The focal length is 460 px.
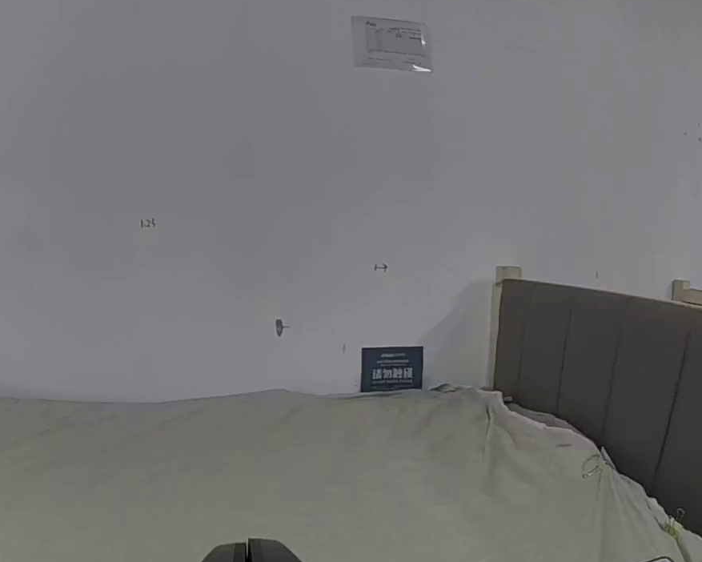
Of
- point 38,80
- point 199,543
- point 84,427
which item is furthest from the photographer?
point 38,80

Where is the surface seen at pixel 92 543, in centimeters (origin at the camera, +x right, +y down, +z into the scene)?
(-31.7, 32.9, 44.0)

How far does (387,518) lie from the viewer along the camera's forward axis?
57.0 centimetres

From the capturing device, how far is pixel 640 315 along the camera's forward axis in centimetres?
68.1

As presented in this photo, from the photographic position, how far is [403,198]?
123.2cm

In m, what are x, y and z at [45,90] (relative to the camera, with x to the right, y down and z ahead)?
(-0.813, -0.574, 1.014)

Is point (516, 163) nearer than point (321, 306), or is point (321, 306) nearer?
point (321, 306)

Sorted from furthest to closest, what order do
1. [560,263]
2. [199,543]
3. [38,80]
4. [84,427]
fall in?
[560,263] → [38,80] → [84,427] → [199,543]

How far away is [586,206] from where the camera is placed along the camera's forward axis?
135.6cm

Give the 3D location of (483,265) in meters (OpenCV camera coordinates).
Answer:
(0.379, -0.051, 1.288)

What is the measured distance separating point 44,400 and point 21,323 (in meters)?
0.239

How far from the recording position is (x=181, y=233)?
1.116 metres

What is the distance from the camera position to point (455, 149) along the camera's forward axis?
1256mm

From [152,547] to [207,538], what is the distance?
0.074 meters

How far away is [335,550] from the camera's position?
494mm

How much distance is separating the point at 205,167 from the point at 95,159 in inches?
11.91

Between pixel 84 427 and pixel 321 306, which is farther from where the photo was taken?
pixel 321 306

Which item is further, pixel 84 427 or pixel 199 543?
pixel 84 427

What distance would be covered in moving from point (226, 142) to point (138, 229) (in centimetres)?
32.5

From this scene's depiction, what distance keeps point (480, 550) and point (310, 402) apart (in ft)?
2.133

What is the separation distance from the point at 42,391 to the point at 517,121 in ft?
5.244

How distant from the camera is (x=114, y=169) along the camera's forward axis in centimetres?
107.1

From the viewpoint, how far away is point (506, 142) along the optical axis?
50.69 inches
